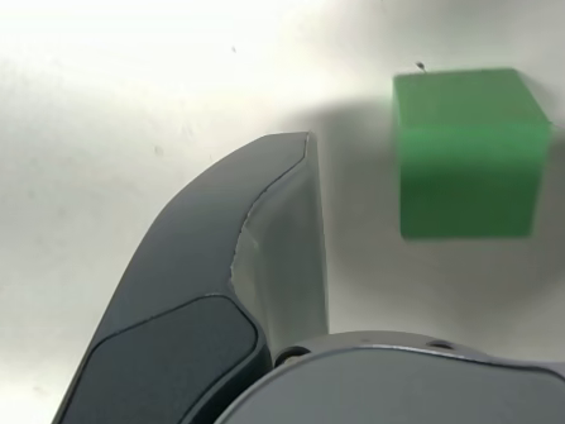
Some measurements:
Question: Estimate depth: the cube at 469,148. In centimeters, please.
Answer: I'd estimate 13.4 cm.

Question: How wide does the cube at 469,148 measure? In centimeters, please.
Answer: It's about 4.0 cm across.

